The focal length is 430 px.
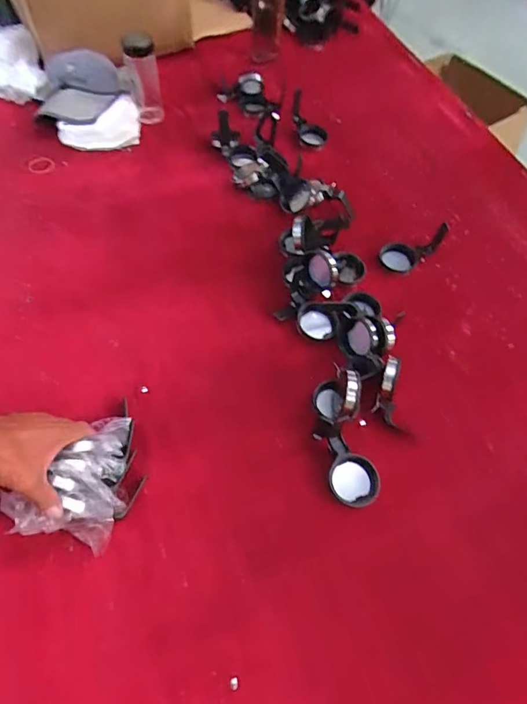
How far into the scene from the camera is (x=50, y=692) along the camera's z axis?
0.48 metres

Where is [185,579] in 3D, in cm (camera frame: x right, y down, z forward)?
(-9.9, 28.7, 53.8)

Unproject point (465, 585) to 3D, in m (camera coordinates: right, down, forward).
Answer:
(0.282, 0.325, 0.592)

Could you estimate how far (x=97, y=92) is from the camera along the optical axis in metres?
0.94

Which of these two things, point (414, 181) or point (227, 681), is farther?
point (414, 181)

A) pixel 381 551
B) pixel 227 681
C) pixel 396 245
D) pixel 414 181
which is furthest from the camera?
pixel 414 181

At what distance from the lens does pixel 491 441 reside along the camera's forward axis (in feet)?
2.21

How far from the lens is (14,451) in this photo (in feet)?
1.54

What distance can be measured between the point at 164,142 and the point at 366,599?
989 millimetres

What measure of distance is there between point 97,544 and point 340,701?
14.00 inches

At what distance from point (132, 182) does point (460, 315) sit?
726mm

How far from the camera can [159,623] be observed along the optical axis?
514mm

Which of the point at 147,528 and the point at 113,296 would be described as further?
the point at 113,296

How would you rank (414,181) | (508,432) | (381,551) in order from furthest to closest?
(414,181) → (508,432) → (381,551)

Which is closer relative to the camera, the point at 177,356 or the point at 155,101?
the point at 177,356

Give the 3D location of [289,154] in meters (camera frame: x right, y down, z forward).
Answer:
(0.068, -0.520, 1.121)

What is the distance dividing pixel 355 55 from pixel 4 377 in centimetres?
120.4

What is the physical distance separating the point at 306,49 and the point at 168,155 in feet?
1.89

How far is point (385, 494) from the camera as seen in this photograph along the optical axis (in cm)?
63.9

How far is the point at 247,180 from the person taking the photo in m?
0.90

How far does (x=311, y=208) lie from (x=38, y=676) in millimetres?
827

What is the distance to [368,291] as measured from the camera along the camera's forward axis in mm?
791

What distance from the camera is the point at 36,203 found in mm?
910
